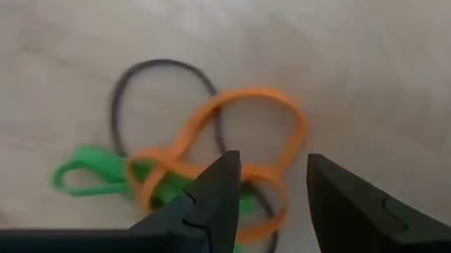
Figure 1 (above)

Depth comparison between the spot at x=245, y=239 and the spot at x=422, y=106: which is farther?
The spot at x=245, y=239 sits farther back.
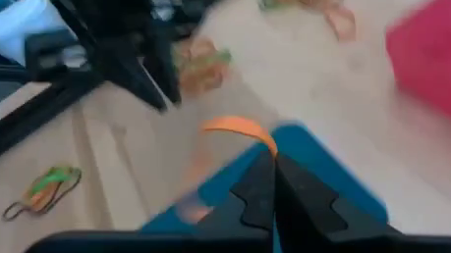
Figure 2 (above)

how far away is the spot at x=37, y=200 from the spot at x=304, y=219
~490 mm
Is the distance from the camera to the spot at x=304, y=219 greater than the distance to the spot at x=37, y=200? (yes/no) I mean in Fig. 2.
No.
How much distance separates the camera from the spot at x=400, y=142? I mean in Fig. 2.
Maybe 305 mm.
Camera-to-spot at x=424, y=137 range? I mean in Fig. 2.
Roughly 297 mm from the viewpoint.
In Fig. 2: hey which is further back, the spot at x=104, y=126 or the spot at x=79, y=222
That would be the spot at x=104, y=126.
